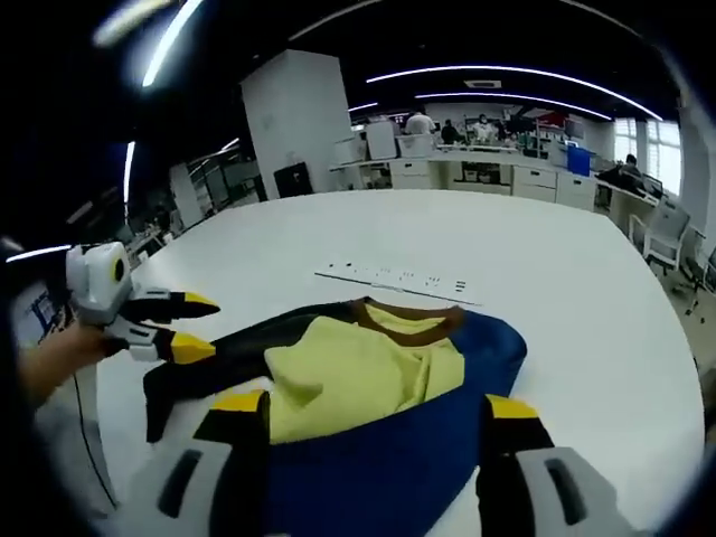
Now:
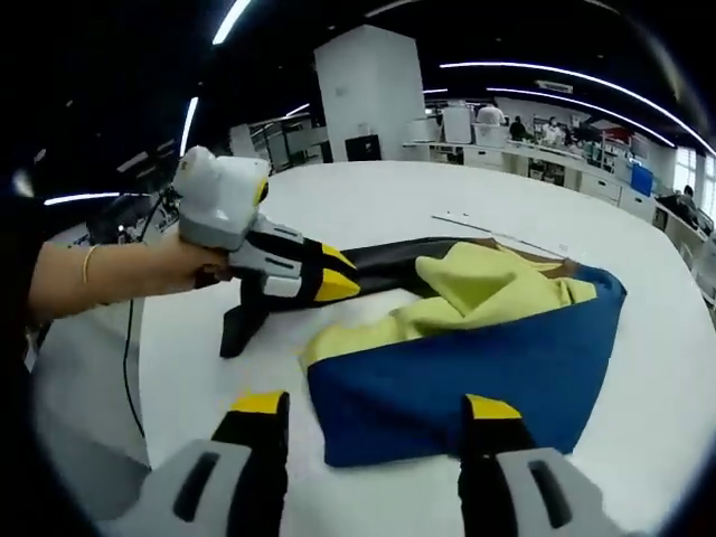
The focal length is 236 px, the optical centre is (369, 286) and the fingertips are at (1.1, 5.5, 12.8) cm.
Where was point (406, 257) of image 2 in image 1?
[262, 345]
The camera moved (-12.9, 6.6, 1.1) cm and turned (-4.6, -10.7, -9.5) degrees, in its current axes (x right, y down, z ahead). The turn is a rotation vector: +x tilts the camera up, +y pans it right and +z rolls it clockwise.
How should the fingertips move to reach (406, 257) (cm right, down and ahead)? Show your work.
Match in image 1: (262, 345)
Lens distortion: too large to triangulate
Estimated depth ≈ 28.7 cm
Right of the camera = (x − centre x) × depth / focal length = (406 − 369) × 28.7 / 236 = 4.5 cm
Down from the camera = (y − centre y) × depth / focal length = (257 − 286) × 28.7 / 236 = -3.5 cm
From the fingertips = (right, down, depth) − fingertips = (4.5, -3.5, 28.7) − (1.1, 5.5, 12.8) = (3.4, -9.0, 15.9) cm
Is that point where the fingertips would close? no
